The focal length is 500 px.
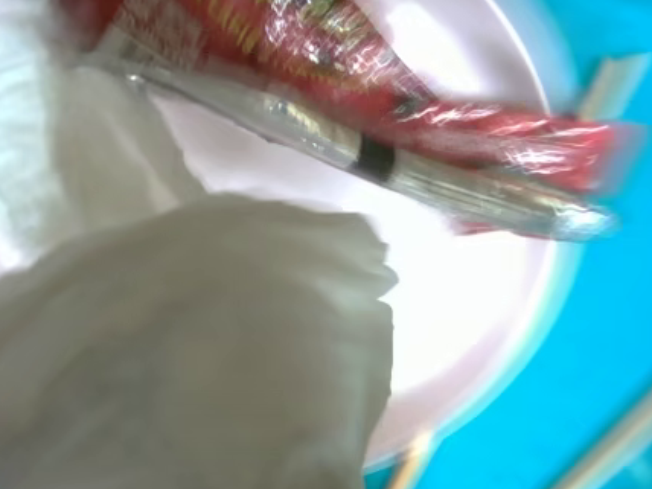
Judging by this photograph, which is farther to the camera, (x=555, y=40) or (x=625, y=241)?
(x=625, y=241)

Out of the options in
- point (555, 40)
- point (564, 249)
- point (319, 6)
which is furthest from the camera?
point (564, 249)

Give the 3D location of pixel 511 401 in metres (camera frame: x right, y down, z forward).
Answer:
(0.070, 0.060, 0.195)

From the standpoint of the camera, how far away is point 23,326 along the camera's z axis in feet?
0.456

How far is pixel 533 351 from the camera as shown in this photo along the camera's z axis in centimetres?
18.6

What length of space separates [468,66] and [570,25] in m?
0.034

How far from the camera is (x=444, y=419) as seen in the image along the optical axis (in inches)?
7.58

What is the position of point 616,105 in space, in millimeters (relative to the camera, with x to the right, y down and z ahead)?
(84, -40, 151)

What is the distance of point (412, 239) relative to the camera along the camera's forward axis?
16.1 cm

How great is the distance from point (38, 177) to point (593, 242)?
0.176 m

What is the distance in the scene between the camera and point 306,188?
15.4 centimetres

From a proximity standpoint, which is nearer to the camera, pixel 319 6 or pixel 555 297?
pixel 319 6

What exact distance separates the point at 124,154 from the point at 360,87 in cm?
7.1

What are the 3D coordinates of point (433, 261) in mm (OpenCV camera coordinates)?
(34, 5, 162)

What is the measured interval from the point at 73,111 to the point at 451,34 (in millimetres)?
104

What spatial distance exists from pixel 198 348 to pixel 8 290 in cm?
7.2

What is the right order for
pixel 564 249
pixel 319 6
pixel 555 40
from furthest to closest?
pixel 564 249, pixel 555 40, pixel 319 6

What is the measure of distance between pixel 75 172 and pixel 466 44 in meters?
0.114

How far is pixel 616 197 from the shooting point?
0.537ft

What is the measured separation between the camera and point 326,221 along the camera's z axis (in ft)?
0.514

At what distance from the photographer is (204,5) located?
116 mm

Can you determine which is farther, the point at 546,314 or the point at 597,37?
the point at 546,314

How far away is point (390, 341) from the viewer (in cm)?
17.0
